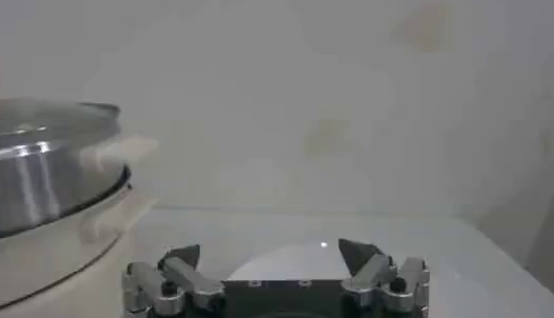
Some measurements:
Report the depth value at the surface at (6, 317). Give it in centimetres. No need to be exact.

25 centimetres

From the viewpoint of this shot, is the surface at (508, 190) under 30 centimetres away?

no

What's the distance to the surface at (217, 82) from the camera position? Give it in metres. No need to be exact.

0.59 metres

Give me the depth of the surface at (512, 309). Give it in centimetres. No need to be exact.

41 centimetres

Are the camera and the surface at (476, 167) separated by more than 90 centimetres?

no

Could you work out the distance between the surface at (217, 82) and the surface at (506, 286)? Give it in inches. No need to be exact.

20 inches

